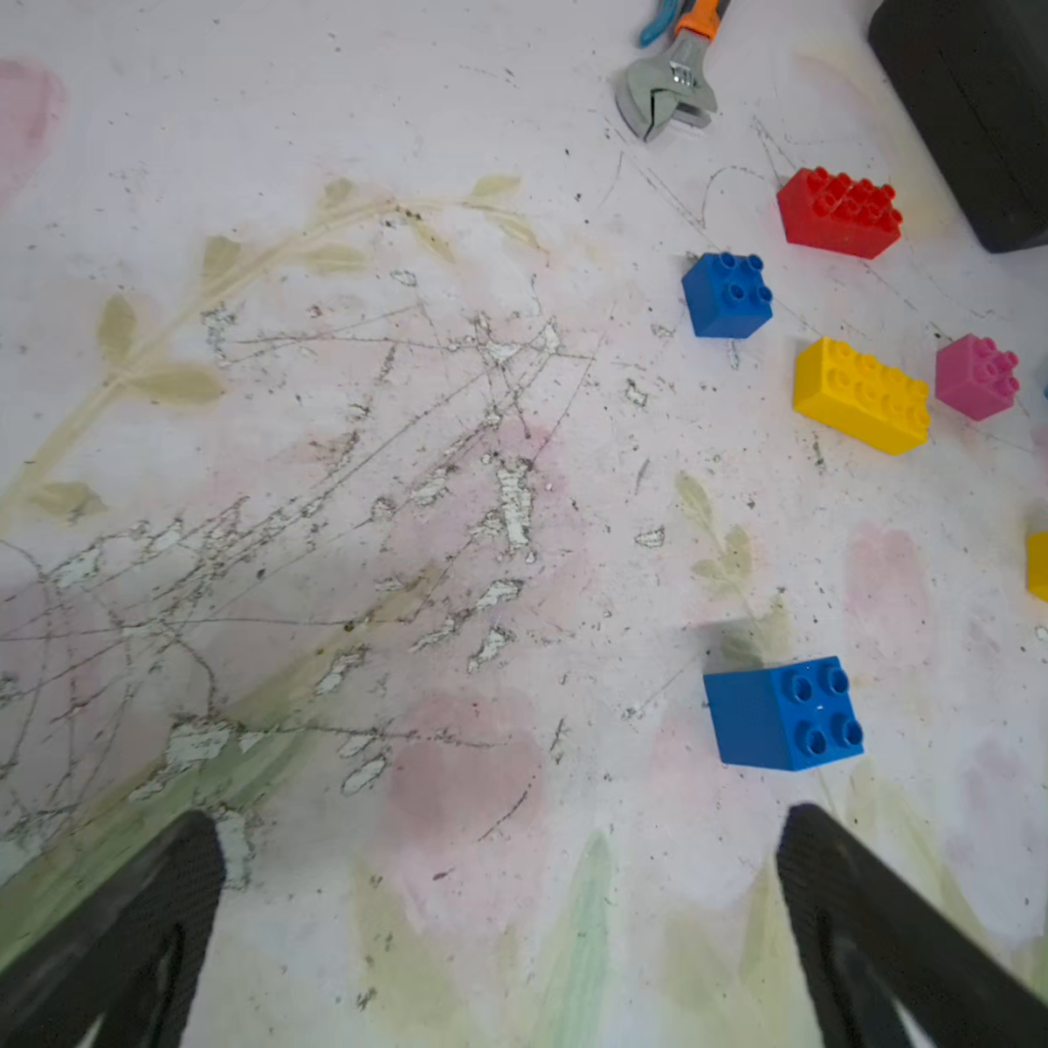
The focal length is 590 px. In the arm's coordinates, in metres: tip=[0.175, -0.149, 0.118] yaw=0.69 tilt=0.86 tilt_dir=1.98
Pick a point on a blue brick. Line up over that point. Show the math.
Blue brick: at (783, 718)
Going straight down, the gripper lands at: (400, 790)
Error right in the picture ≈ 0.123 m
Error up in the picture ≈ 0.020 m
Picture right, in the arm's axes = (cos(yaw), sin(yaw)) = (cos(0.69), sin(0.69)) = (0.771, 0.637)
Picture up, in the arm's axes = (-sin(yaw), cos(yaw)) = (-0.637, 0.771)
Move = error right · picture right + error up · picture up = 0.123 · (0.771, 0.637) + 0.020 · (-0.637, 0.771) = (0.082, 0.094) m
Goal = tip + move = (0.175, -0.149) + (0.082, 0.094) = (0.257, -0.055) m
Distance to move = √(0.082² + 0.094²) = 0.125 m
Lined up before the move (within 0.02 m)? 0.125 ≥ 0.02, so no
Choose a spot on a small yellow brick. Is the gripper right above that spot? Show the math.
Small yellow brick: at (853, 395)
Going straight down, the gripper lands at: (400, 790)
Error right in the picture ≈ 0.206 m
Error up in the picture ≈ 0.160 m
Picture right, in the arm's axes = (cos(yaw), sin(yaw)) = (cos(0.69), sin(0.69)) = (0.771, 0.637)
Picture up, in the arm's axes = (-sin(yaw), cos(yaw)) = (-0.637, 0.771)
Move = error right · picture right + error up · picture up = 0.206 · (0.771, 0.637) + 0.160 · (-0.637, 0.771) = (0.057, 0.255) m
Goal = tip + move = (0.175, -0.149) + (0.057, 0.255) = (0.232, 0.106) m
Distance to move = √(0.057² + 0.255²) = 0.261 m
Lined up (within 0.02 m)? 0.261 ≥ 0.02, so no
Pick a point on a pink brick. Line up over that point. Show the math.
Pink brick: at (975, 368)
Going straight down, the gripper lands at: (400, 790)
Error right in the picture ≈ 0.296 m
Error up in the picture ≈ 0.189 m
Picture right, in the arm's axes = (cos(yaw), sin(yaw)) = (cos(0.69), sin(0.69)) = (0.771, 0.637)
Picture up, in the arm's axes = (-sin(yaw), cos(yaw)) = (-0.637, 0.771)
Move = error right · picture right + error up · picture up = 0.296 · (0.771, 0.637) + 0.189 · (-0.637, 0.771) = (0.108, 0.334) m
Goal = tip + move = (0.175, -0.149) + (0.108, 0.334) = (0.283, 0.185) m
Distance to move = √(0.108² + 0.334²) = 0.351 m
Lined up before the move (within 0.02 m)? 0.351 ≥ 0.02, so no
